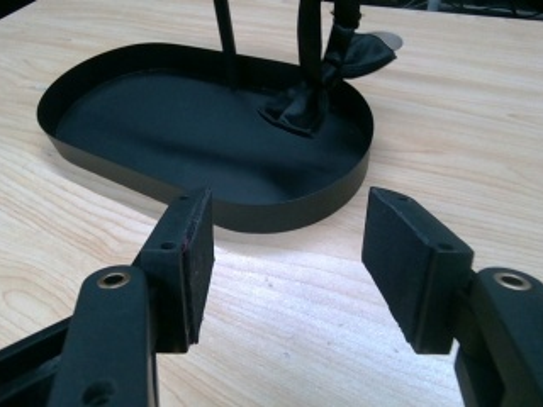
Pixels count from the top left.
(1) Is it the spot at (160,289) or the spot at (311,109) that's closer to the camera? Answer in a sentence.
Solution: Measured from the camera, the closer of the spot at (160,289) and the spot at (311,109) is the spot at (160,289).
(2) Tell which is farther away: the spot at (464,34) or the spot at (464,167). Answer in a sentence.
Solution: In terms of distance to the camera, between the spot at (464,34) and the spot at (464,167) the larger belongs to the spot at (464,34).
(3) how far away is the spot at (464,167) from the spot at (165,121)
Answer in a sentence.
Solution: As the crow flies, the spot at (165,121) to the spot at (464,167) is 24.4 cm.
